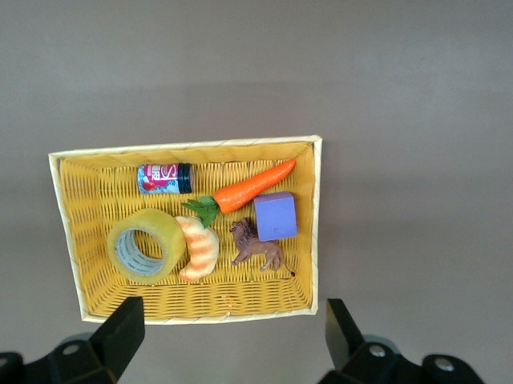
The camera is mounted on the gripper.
Would moving the gripper left in the camera's view bring it closer to the tape at (145,270)?
Answer: Yes.
To blur out the tape at (145,270) for privacy, which half of the image can stay sharp, left or right?
Answer: Right.
